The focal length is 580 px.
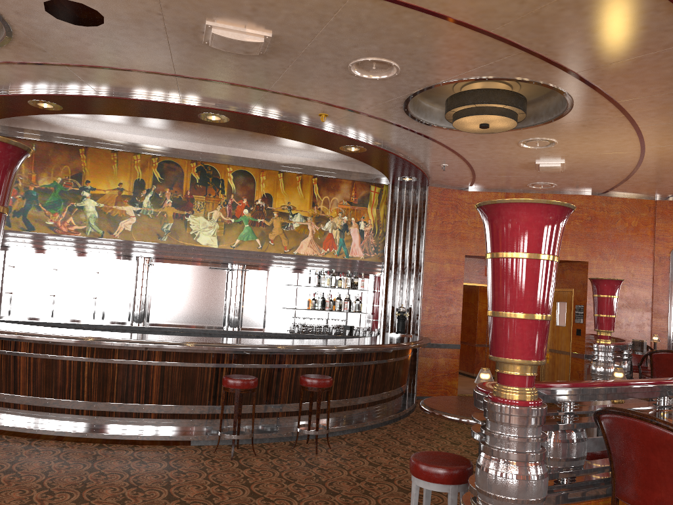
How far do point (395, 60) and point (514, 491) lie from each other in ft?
12.2

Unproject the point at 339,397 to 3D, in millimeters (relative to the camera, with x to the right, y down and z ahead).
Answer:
(35, 1637, 6970)

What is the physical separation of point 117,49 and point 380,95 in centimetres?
244

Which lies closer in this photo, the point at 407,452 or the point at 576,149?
the point at 407,452

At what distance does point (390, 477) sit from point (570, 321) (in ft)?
19.6

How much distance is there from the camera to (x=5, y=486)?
4.44 meters

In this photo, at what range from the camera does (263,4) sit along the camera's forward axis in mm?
4070

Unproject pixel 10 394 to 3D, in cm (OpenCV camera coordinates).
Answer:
(-336, 138, 601)

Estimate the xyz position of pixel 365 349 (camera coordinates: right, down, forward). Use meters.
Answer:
(0.33, 1.04, 6.82)

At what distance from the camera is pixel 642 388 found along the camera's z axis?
309 cm

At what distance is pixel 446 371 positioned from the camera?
32.1 feet

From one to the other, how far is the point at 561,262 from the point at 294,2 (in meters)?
7.58

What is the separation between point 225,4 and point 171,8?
1.40 feet

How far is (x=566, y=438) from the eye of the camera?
110 inches

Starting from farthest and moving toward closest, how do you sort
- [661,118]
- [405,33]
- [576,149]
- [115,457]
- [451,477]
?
[576,149] → [661,118] → [115,457] → [405,33] → [451,477]

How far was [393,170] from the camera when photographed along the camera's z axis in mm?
8761

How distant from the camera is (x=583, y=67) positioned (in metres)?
4.75

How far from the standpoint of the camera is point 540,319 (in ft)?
7.24

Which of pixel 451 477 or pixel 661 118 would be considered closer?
pixel 451 477

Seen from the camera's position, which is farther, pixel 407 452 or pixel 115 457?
pixel 407 452

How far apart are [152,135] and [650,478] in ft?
26.0

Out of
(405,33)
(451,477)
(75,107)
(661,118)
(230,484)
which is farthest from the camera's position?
(75,107)

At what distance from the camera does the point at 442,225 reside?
9.87 m
